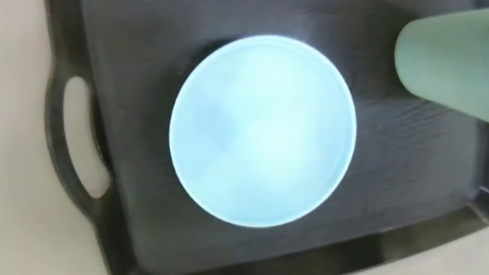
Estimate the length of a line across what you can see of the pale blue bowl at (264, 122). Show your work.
True span: about 12.8 cm
Edge pixels: (262, 35), (262, 226)
Apparent span = 226 - 35 = 191 px
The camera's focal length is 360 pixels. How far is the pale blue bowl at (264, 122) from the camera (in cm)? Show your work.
Distance from the camera = focal length * true span / apparent span = 360 * 12.8 / 191 = 24.1 cm
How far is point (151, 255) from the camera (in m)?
0.28
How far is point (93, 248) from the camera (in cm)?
26.7
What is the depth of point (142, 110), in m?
0.24
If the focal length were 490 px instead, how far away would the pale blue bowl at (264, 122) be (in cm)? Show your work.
Distance from the camera = focal length * true span / apparent span = 490 * 12.8 / 191 = 32.8 cm
